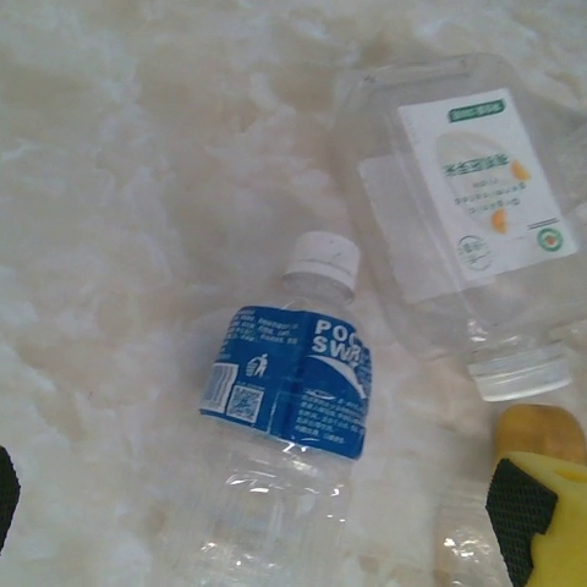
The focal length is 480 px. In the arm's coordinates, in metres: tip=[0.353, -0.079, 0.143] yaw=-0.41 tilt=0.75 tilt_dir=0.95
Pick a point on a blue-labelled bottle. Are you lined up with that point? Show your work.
Blue-labelled bottle: pixel (290, 385)
Spot straight below the gripper: (194, 450)
Offset right in the picture ≈ 0.028 m
Offset up in the picture ≈ 0.024 m
Picture right, in the arm's axes = (cos(yaw), sin(yaw)) = (cos(-0.41), sin(-0.41)) = (0.917, -0.399)
Picture up, in the arm's axes = (-sin(yaw), cos(yaw)) = (0.399, 0.917)
Move = offset right × picture right + offset up × picture up = 0.028 × (0.917, -0.399) + 0.024 × (0.399, 0.917) = (0.035, 0.011) m
Target = tip + move = (0.353, -0.079) + (0.035, 0.011) = (0.388, -0.068) m
Length of the move = √(0.035² + 0.011²) = 0.037 m
Lined up (within 0.02 m)? 0.037 ≥ 0.02, so no
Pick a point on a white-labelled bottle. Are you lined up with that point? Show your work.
White-labelled bottle: pixel (470, 209)
Spot straight below the gripper: (194, 450)
Offset right in the picture ≈ 0.114 m
Offset up in the picture ≈ 0.104 m
Picture right, in the arm's axes = (cos(yaw), sin(yaw)) = (cos(-0.41), sin(-0.41)) = (0.917, -0.399)
Picture up, in the arm's axes = (-sin(yaw), cos(yaw)) = (0.399, 0.917)
Move = offset right × picture right + offset up × picture up = 0.114 × (0.917, -0.399) + 0.104 × (0.399, 0.917) = (0.146, 0.050) m
Target = tip + move = (0.353, -0.079) + (0.146, 0.050) = (0.499, -0.029) m
Length of the move = √(0.146² + 0.050²) = 0.154 m
Lined up (within 0.02 m)? 0.154 ≥ 0.02, so no
